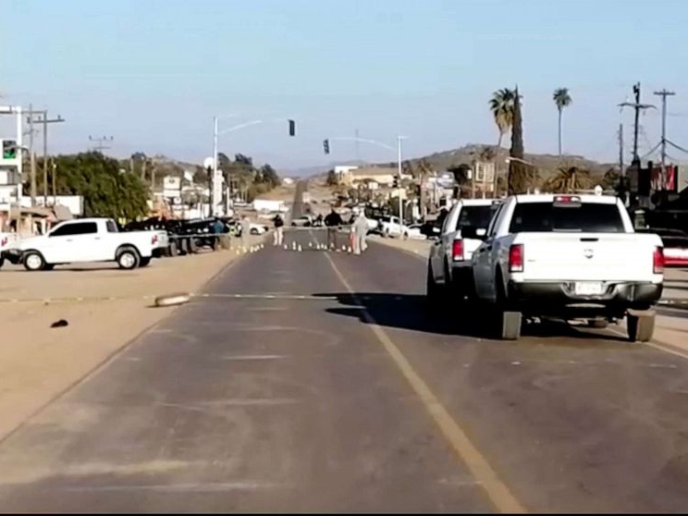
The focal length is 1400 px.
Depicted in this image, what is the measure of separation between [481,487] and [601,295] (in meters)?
10.3

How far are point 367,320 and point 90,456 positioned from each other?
45.4 ft

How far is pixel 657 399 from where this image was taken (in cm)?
1417

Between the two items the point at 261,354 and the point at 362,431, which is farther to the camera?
the point at 261,354

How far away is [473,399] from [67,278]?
30559 millimetres

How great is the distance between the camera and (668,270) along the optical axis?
161ft

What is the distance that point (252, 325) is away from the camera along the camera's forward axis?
23.7 m

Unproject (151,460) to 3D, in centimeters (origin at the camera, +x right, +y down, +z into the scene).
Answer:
(-147, 154, 1067)

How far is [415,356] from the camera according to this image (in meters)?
18.2

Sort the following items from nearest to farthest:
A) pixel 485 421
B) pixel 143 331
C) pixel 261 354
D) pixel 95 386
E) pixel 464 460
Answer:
pixel 464 460
pixel 485 421
pixel 95 386
pixel 261 354
pixel 143 331

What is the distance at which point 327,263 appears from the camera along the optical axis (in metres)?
50.9

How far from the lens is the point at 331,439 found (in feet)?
37.9

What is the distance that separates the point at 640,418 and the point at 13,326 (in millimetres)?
14326

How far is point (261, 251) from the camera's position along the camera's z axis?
6754 centimetres

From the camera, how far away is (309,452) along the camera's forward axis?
1091 centimetres

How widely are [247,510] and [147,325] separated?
15.7 meters

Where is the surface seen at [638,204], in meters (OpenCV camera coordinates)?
(16.57, -2.99, 79.08)

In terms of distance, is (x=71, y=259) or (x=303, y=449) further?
(x=71, y=259)

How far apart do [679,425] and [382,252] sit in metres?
49.4

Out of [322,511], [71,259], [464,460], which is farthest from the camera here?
[71,259]

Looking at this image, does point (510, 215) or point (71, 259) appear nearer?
point (510, 215)

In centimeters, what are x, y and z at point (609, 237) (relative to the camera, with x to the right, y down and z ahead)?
(364, -29, 1925)

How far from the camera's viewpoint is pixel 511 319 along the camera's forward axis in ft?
65.9
